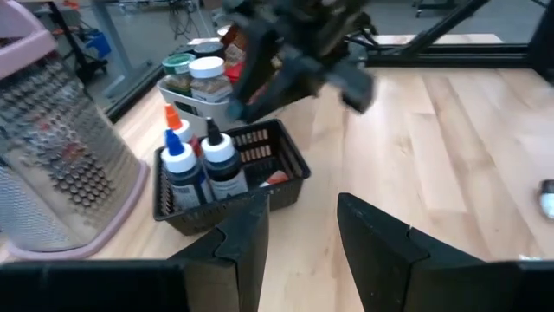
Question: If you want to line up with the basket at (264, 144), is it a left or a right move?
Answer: left

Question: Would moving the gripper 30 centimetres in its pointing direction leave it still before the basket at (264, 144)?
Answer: No.

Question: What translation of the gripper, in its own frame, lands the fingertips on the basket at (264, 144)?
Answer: Left: 3.0 centimetres, down: 5.2 centimetres and forward: 25.3 centimetres.

